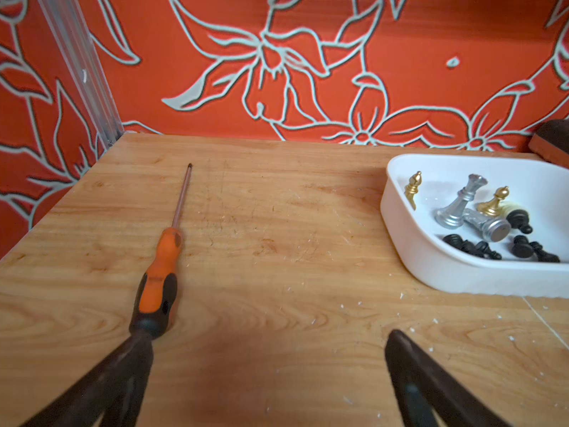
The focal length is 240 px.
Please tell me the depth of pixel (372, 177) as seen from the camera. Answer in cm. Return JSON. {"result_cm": 40}
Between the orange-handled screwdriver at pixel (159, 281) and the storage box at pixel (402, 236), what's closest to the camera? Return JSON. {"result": "orange-handled screwdriver"}
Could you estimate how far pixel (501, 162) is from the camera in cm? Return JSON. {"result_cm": 33}
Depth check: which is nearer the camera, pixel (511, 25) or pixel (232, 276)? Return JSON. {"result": "pixel (232, 276)"}
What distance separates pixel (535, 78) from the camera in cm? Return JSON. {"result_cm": 44}
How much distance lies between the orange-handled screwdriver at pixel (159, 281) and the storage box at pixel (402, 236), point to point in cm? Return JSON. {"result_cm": 24}
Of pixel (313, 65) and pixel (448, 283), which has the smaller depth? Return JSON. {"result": "pixel (448, 283)"}
